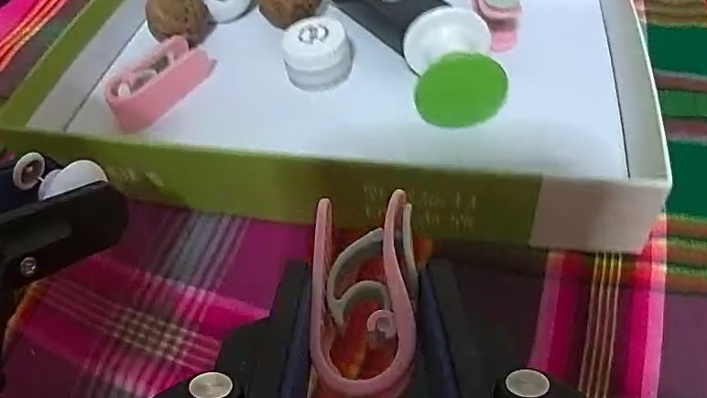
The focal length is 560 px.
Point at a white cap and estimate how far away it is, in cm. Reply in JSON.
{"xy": [316, 44], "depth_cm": 22.2}
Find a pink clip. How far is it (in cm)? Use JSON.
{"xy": [147, 89], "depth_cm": 22.1}
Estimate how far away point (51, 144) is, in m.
0.187
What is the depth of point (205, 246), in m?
0.188
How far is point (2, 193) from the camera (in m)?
0.144
